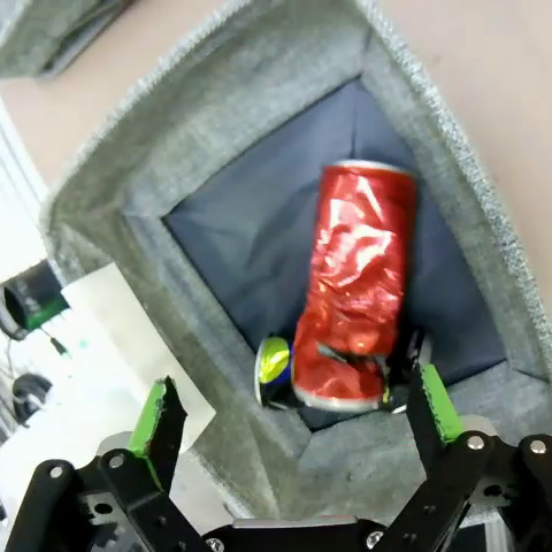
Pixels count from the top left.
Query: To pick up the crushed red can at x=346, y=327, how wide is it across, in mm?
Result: 46 millimetres
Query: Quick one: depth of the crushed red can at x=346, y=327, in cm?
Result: 20.1 centimetres
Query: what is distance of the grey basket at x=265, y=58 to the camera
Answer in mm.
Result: 196 millimetres
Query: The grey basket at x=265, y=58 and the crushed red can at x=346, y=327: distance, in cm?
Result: 14.3 centimetres
